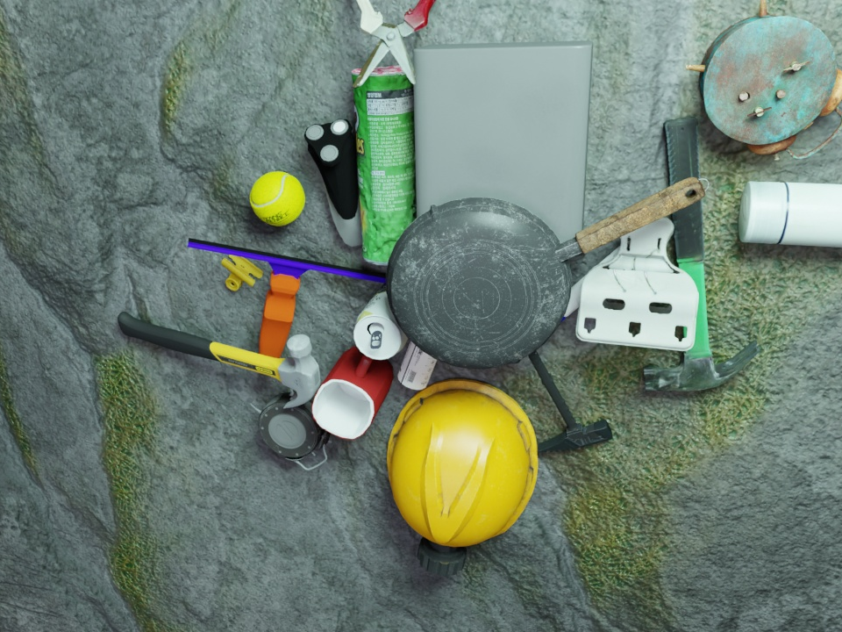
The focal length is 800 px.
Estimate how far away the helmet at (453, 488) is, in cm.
104.8
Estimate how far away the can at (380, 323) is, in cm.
97.8
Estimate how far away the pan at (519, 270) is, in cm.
84.4
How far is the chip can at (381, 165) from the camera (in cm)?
93.2
